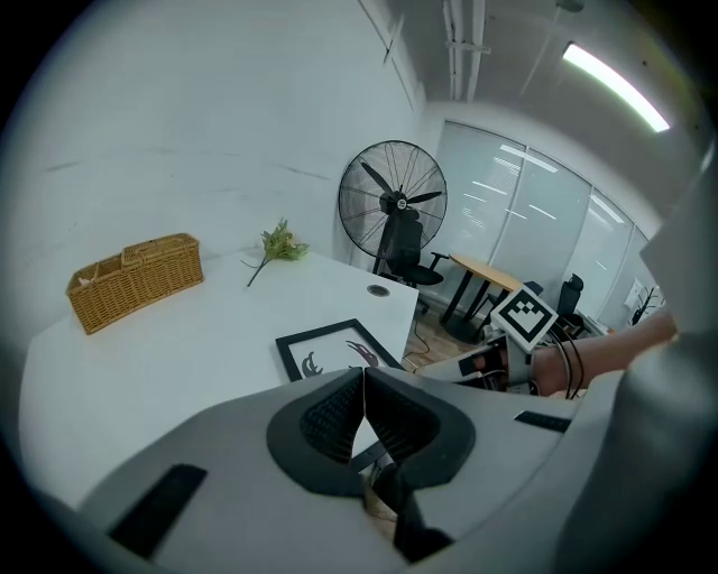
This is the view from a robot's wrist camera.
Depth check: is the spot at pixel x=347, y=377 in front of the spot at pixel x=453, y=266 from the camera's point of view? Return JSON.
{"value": true}
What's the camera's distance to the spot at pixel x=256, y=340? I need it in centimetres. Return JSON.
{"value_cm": 23.8}
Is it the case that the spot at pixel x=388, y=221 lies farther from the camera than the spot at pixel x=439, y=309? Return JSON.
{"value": false}
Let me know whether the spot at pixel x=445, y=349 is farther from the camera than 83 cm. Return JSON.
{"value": true}
